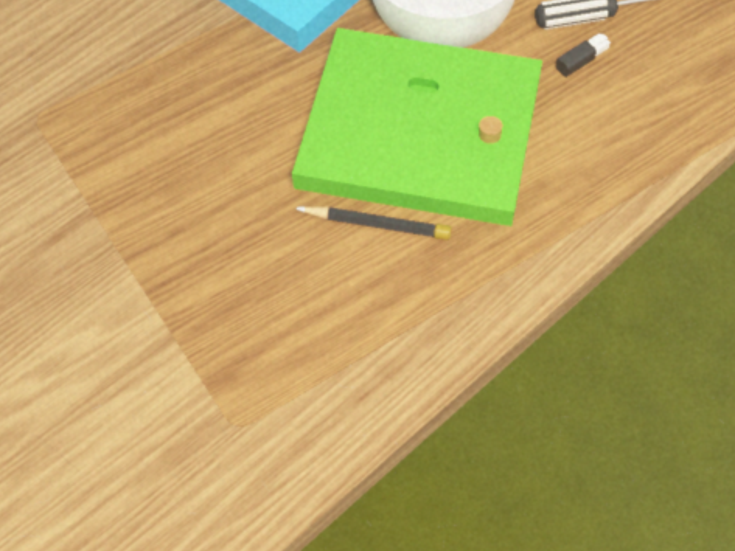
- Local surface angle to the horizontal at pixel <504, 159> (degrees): 0
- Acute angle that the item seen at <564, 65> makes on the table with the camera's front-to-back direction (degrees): 54
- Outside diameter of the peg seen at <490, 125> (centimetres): 1.7
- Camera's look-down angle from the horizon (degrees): 59
